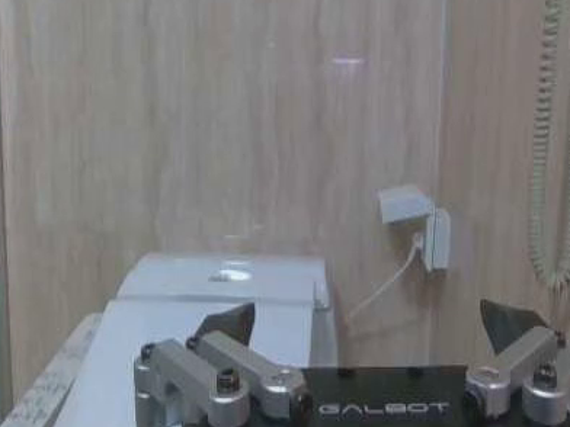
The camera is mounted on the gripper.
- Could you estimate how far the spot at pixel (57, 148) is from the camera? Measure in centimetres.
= 123.3
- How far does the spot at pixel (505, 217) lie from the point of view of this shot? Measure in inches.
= 28.3
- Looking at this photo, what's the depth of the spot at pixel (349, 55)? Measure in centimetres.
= 113.2
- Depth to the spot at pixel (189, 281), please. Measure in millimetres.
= 985
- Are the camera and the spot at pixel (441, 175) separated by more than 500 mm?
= Yes.
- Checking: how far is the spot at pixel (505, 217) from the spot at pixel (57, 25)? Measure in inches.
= 42.3
